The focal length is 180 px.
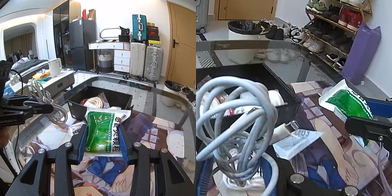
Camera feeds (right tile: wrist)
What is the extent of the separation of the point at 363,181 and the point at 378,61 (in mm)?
1450

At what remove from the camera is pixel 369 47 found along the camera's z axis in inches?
54.08

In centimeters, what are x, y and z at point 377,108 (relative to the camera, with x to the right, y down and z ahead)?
(10.2, 1.2, 20.2)

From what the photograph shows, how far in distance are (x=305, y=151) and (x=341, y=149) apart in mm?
79

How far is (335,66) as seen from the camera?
165.7 cm

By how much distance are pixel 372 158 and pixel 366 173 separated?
0.045 m

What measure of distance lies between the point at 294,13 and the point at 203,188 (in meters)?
2.432

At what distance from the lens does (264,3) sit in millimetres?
2288

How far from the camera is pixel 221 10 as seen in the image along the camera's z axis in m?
2.002

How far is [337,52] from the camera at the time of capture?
5.636 ft

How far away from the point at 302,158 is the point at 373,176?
0.149 m

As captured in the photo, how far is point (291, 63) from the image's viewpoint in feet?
1.851

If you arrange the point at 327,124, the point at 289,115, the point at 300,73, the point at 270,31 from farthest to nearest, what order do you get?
the point at 270,31 > the point at 300,73 > the point at 327,124 > the point at 289,115

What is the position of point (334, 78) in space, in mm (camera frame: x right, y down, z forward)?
(129, -57, 558)

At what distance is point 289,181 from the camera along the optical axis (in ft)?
0.259

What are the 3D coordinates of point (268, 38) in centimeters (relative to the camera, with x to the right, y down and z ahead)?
(-25.9, -64.8, 190.3)

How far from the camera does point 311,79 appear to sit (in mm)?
506

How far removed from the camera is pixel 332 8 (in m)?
1.602

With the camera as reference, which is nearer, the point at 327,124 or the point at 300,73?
the point at 327,124

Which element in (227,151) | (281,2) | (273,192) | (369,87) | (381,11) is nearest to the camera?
(273,192)

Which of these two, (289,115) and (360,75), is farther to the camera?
(360,75)

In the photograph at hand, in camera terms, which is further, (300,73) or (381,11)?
(381,11)

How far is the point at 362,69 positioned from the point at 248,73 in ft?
4.616
